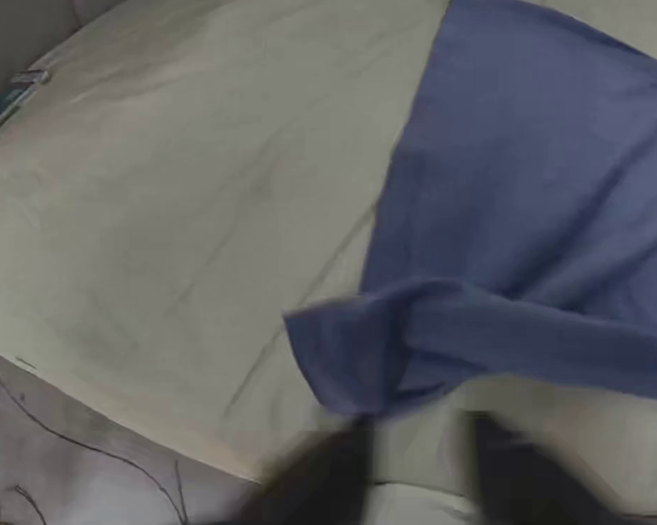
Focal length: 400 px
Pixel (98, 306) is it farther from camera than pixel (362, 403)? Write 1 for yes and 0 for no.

1

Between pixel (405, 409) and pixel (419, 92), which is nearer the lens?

pixel (405, 409)

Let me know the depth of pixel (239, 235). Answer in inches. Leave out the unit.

8.4

